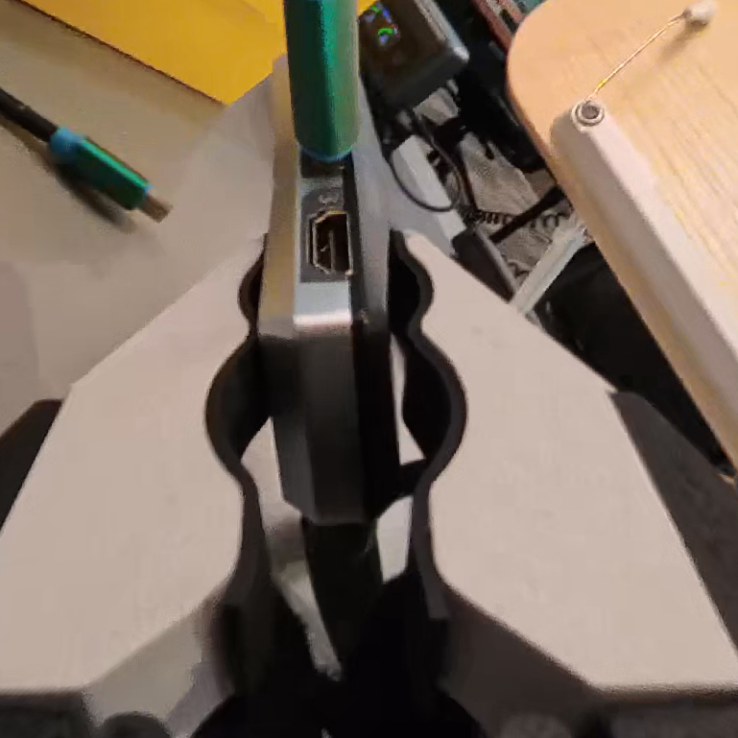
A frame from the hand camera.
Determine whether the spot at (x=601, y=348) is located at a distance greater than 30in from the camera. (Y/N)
Y
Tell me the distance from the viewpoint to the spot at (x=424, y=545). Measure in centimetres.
7.6
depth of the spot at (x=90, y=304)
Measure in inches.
8.8
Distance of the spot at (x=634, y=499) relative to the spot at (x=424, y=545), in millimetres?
23
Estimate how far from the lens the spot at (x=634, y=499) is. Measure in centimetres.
8.2
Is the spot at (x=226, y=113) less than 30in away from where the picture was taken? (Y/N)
Y
